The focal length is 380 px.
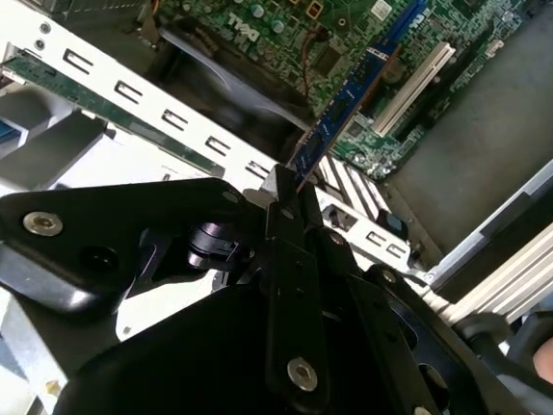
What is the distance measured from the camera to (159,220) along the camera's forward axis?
0.290ft

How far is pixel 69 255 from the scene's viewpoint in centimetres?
6.8

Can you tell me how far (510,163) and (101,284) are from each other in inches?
10.45

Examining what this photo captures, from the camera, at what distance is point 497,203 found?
0.244 metres

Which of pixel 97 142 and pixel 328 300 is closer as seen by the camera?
pixel 328 300

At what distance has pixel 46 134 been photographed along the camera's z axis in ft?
0.907

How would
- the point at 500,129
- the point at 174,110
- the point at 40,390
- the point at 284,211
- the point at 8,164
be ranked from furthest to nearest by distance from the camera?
the point at 500,129 → the point at 8,164 → the point at 174,110 → the point at 284,211 → the point at 40,390

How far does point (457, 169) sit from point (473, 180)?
21mm

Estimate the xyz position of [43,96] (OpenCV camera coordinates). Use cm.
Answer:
(-19.7, -9.4, 31.8)

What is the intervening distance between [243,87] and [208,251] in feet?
0.325

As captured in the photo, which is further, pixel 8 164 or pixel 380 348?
pixel 8 164

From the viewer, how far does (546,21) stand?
0.930ft

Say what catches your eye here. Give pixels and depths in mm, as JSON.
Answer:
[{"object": "motherboard", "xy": [282, 25], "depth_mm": 288}]

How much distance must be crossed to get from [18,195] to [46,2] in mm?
124

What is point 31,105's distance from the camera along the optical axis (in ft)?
1.031

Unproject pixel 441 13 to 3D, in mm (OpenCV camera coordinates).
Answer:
(129, -151, 295)

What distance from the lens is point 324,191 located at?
19.2 cm

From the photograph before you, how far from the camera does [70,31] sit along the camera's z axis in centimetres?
14.9
